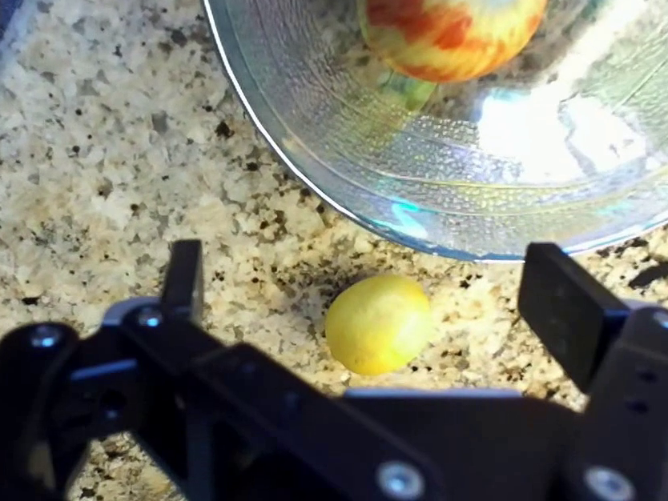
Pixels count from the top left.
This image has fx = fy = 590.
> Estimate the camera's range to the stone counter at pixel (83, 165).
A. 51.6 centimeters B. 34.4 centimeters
B
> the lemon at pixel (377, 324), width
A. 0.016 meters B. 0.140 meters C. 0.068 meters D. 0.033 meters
C
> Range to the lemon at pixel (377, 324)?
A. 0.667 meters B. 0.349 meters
B
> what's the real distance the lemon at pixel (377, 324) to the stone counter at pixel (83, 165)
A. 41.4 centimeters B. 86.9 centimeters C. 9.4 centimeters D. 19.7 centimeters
D
